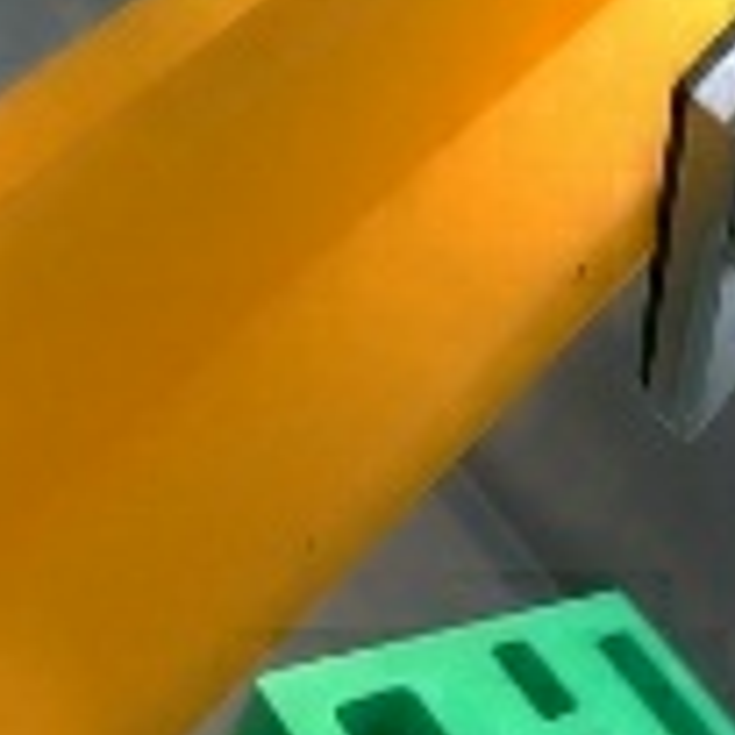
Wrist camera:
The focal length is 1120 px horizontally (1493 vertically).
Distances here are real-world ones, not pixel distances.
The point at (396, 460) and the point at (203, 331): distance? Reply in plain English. The actual distance between the point at (396, 460) and the point at (203, 331) is close to 0.02m.
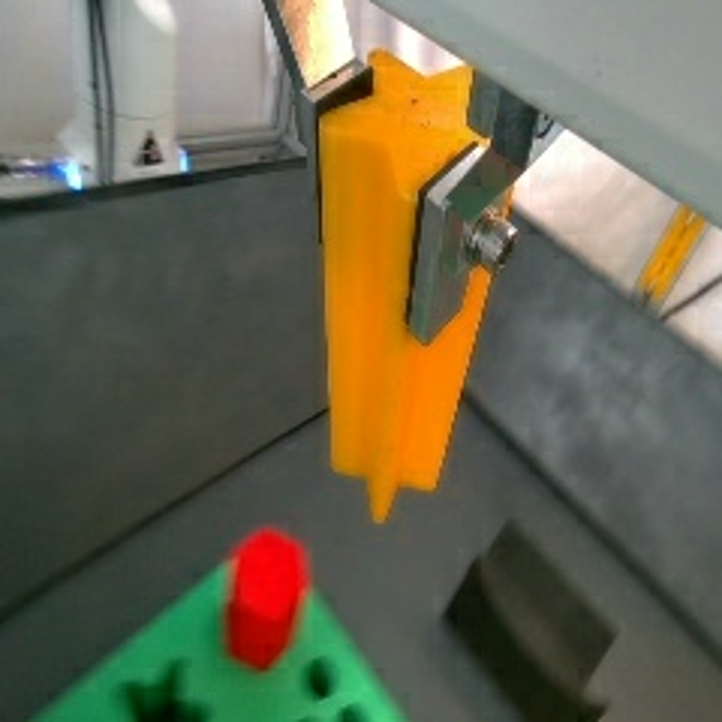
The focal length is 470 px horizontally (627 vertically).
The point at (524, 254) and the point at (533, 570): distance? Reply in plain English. The actual distance between the point at (524, 254) and the point at (533, 570) is close to 0.33m.
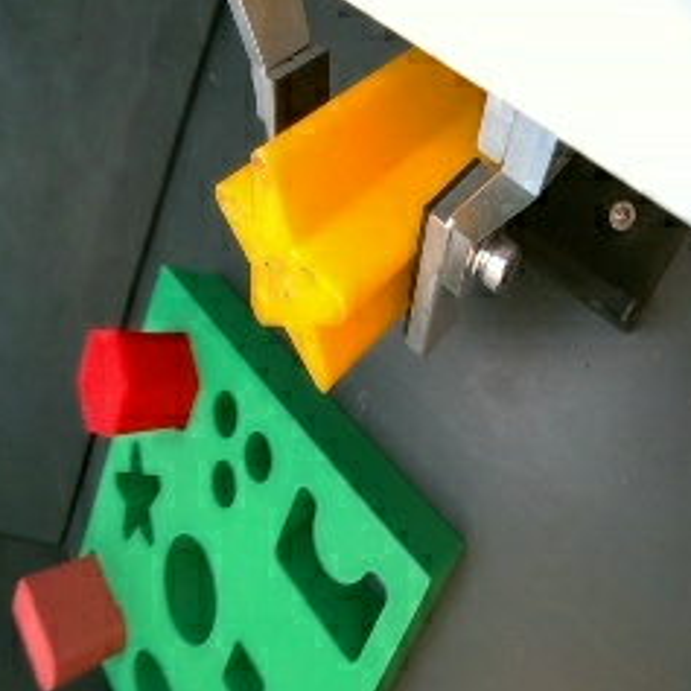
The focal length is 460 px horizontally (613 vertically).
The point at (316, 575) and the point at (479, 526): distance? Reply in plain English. The actual distance between the point at (316, 575) and the point at (479, 526) is close to 0.09m.
